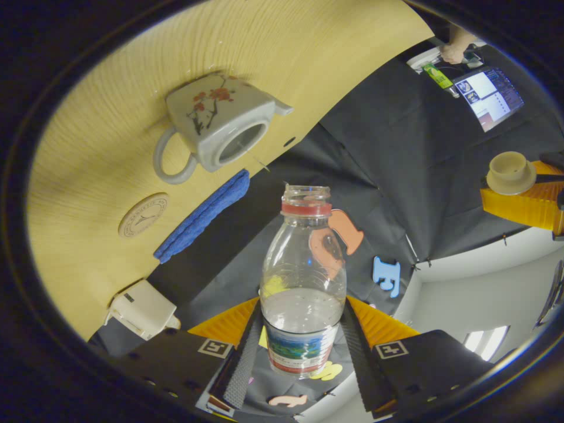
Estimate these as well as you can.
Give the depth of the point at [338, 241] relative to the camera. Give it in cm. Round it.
91 cm.
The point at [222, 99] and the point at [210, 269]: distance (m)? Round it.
0.66 m.
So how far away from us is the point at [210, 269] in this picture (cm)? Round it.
62 cm.
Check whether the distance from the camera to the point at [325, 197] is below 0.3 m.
Yes.
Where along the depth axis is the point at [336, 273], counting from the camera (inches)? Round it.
4 in.
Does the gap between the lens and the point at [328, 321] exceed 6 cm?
Yes.
